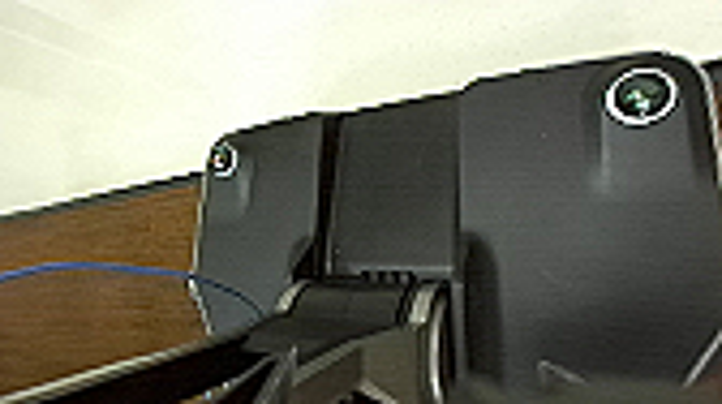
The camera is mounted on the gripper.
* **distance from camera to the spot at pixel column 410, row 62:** 31.2 inches
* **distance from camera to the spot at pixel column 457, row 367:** 14.8 inches
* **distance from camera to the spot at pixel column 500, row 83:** 17.5 inches
